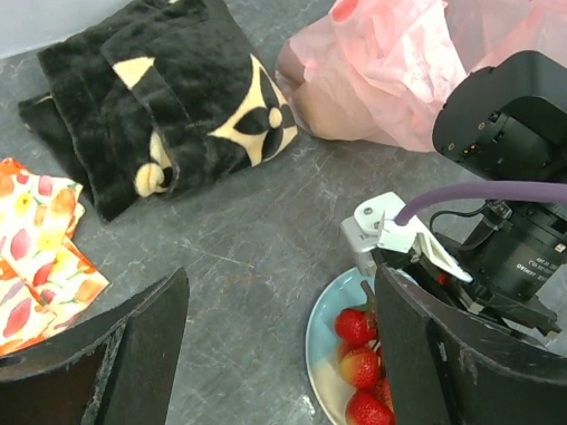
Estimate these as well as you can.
Query: Any idea how wide the black patterned cloth is in inches? Format: JSON
Result: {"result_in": 10}
